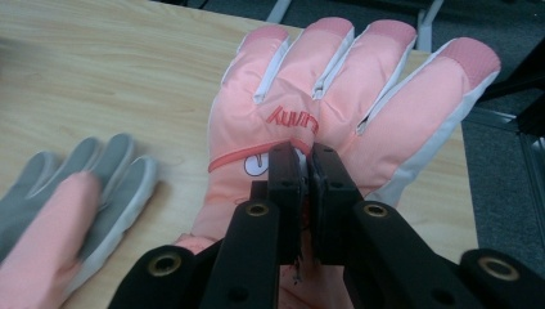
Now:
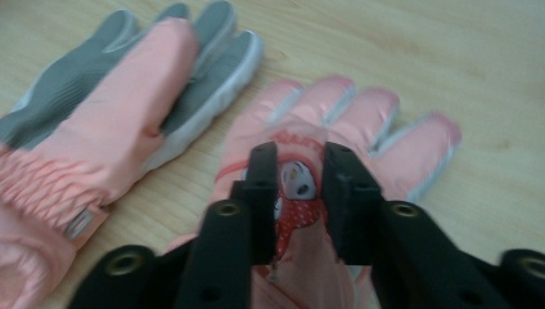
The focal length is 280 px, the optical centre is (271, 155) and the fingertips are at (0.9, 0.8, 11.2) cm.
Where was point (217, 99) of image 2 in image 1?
[123, 219]
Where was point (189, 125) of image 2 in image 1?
[102, 246]
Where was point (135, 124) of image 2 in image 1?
[50, 270]
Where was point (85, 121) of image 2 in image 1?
[10, 275]
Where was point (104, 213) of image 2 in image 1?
out of view
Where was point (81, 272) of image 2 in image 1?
out of view
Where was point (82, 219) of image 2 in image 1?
out of view
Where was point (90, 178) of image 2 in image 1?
out of view
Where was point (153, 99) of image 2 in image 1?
[63, 246]
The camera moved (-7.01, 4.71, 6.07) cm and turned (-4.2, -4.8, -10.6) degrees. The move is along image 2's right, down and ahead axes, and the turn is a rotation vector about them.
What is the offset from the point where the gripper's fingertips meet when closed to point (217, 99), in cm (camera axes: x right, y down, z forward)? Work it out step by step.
In image 1: (123, 219)
Lens distortion: small
Without the rotation = (123, 219) rotated by (4.2, 4.8, 10.6) degrees = (146, 171)
Disparity in y = 171 − 99 = 72 px
Pixels from centre = 171 − 155 = 16 px
Depth = (focal length × move down − pixels from centre × move ahead) ÷ disparity = (280 × 4.71 − 16 × 6.07) ÷ 72 = (1318.8 − 97.12) ÷ 72 = 1221.68 ÷ 72 = 17.0 cm
Right of the camera = (x − centre x) × depth ÷ focal length = (217 − 271) × 17.0 ÷ 280 = -3.3 cm
Down from the camera = (y − centre y) × depth ÷ focal length = (99 − 155) × 17.0 ÷ 280 = -3.4 cm
Offset = (right, down, depth) − fingertips = (-3.3, -3.4, 17.0) − (0.9, 0.8, 11.2) = (-4.2, -4.2, 5.8) cm
Between the fingers? no
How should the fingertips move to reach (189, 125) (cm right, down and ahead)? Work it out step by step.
In image 1: (102, 246)
Lens distortion: small
Without the rotation = (102, 246) rotated by (4.2, 4.8, 10.6) degrees = (124, 192)
Disparity in y = 192 − 125 = 67 px
Pixels from centre = 192 − 155 = 37 px
Depth = (focal length × move down − pixels from centre × move ahead) ÷ disparity = (280 × 4.71 − 37 × 6.07) ÷ 67 = (1318.8 − 224.59) ÷ 67 = 1094.21 ÷ 67 = 16.3 cm
Right of the camera = (x − centre x) × depth ÷ focal length = (189 − 271) × 16.3 ÷ 280 = -4.8 cm
Down from the camera = (y − centre y) × depth ÷ focal length = (125 − 155) × 16.3 ÷ 280 = -1.7 cm
Offset = (right, down, depth) − fingertips = (-4.8, -1.7, 16.3) − (0.9, 0.8, 11.2) = (-5.7, -2.5, 5.1) cm
Between the fingers? no
